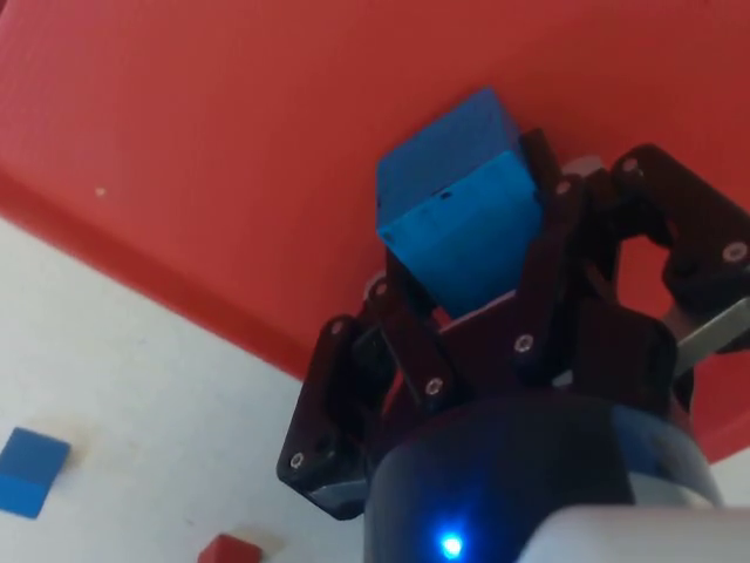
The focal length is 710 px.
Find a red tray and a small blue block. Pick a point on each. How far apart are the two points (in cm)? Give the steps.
Red tray: pixel (212, 129), depth ≈ 26.9 cm
Small blue block: pixel (27, 473), depth ≈ 35.4 cm
Difference in the image plane ≈ 18.6 cm
Depth difference = 35.4 - 26.9 = 8.5 cm
Straight-line distance = √(difference in the image plane² + depth difference²) = √(18.6² + 8.5²) = 20.5 cm
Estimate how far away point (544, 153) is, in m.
0.22
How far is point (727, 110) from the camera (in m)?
0.26
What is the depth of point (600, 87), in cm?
25.9
